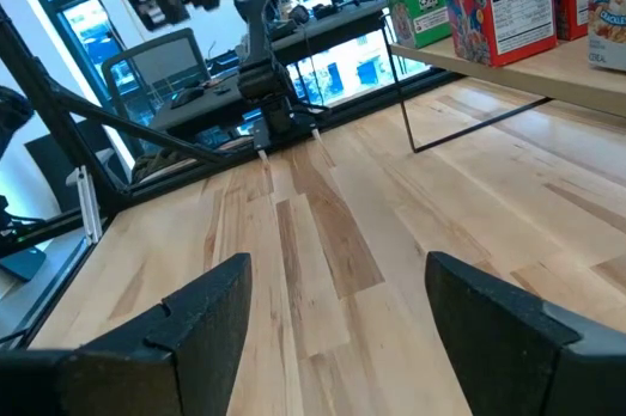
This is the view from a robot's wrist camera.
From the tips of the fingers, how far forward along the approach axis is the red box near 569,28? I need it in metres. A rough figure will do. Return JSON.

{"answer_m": 0.18}

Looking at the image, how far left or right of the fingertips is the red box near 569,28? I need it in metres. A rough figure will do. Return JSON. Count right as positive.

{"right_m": 0.16}

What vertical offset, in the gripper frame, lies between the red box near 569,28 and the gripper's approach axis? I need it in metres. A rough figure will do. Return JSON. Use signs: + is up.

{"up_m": 0.07}

